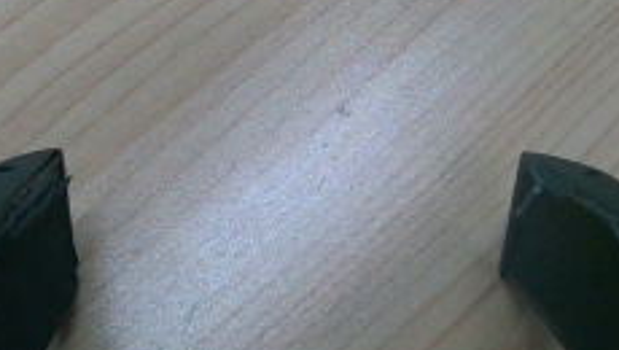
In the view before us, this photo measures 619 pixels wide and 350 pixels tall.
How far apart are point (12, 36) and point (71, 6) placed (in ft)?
0.047

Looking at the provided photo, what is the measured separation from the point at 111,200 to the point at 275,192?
0.031m

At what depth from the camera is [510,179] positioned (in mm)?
119

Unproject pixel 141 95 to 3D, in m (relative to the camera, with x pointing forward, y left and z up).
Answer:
(0.118, 0.035, 0.016)

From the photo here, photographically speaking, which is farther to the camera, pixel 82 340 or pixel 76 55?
pixel 76 55

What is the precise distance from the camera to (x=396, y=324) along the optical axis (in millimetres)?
103

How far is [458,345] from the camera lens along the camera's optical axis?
0.336ft

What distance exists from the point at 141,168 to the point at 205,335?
0.035 metres

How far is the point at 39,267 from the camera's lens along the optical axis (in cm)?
7.8

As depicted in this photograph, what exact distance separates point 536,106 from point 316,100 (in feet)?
0.152

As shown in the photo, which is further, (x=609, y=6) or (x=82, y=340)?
(x=609, y=6)

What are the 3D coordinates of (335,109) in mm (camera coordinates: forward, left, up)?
(122, -5, 13)

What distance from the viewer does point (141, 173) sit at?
11.0cm

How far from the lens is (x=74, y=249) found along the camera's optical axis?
0.318 feet

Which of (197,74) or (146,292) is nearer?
(146,292)

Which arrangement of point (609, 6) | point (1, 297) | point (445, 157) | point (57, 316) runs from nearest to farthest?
1. point (1, 297)
2. point (57, 316)
3. point (445, 157)
4. point (609, 6)

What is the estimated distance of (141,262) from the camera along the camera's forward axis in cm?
10.3

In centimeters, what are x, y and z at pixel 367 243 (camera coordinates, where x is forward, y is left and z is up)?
(10.9, -1.0, -1.3)

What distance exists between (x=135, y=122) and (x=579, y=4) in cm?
10.4

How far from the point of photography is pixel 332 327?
0.332 ft

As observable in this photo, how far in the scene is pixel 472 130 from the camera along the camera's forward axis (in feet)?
0.403

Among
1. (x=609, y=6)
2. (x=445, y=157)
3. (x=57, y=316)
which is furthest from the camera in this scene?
(x=609, y=6)

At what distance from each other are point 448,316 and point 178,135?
0.061 m
